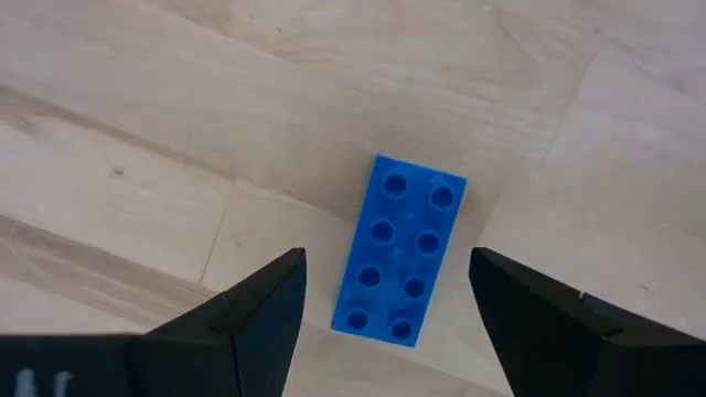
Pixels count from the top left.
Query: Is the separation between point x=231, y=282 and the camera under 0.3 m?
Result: yes
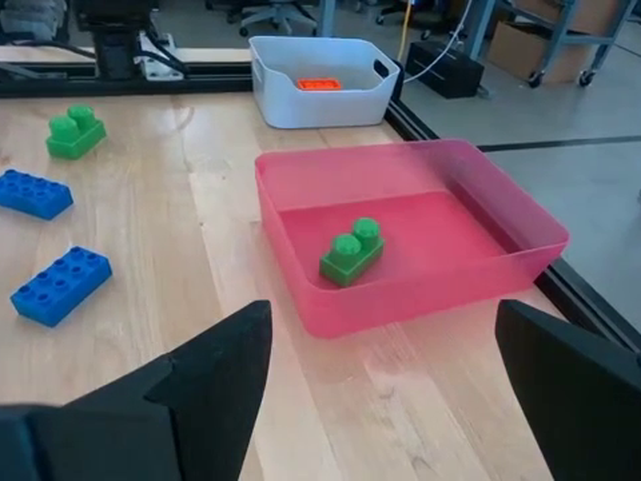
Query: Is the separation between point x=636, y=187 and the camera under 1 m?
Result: no
